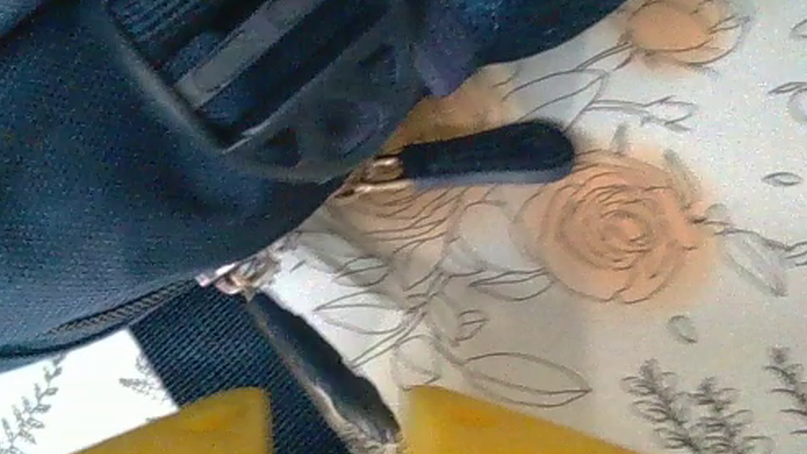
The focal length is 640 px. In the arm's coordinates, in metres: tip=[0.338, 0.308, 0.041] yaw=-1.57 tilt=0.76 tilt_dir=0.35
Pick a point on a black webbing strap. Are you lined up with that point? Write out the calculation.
Black webbing strap: at (211, 354)
Where the gripper would land if lowered vertically: (370, 405)
Offset right in the image ≈ -0.032 m
Offset up in the image ≈ 0.009 m
Image right, in the arm's axes = (cos(yaw), sin(yaw)) = (cos(-1.57), sin(-1.57)) = (0.001, -1.000)
Image up, in the arm's axes = (-sin(yaw), cos(yaw)) = (1.000, 0.001)
Move = offset right · image right + offset up · image up = -0.032 · (0.001, -1.000) + 0.009 · (1.000, 0.001) = (0.009, 0.032) m
Target = tip + move = (0.338, 0.308) + (0.009, 0.032) = (0.347, 0.340) m
Length of the move = √(0.009² + 0.032²) = 0.033 m
Lined up (within 0.02 m)? 0.033 ≥ 0.02, so no
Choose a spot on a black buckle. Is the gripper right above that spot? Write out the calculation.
Black buckle: at (251, 51)
Where the gripper would land if lowered vertically: (370, 405)
Offset right in the image ≈ 0.000 m
Offset up in the image ≈ 0.044 m
Image right, in the arm's axes = (cos(yaw), sin(yaw)) = (cos(-1.57), sin(-1.57)) = (0.001, -1.000)
Image up, in the arm's axes = (-sin(yaw), cos(yaw)) = (1.000, 0.001)
Move = offset right · image right + offset up · image up = 0.000 · (0.001, -1.000) + 0.044 · (1.000, 0.001) = (0.044, 0.000) m
Target = tip + move = (0.338, 0.308) + (0.044, 0.000) = (0.382, 0.308) m
Length of the move = √(0.044² + 0.000²) = 0.044 m
Lined up (within 0.02 m)? 0.044 ≥ 0.02, so no
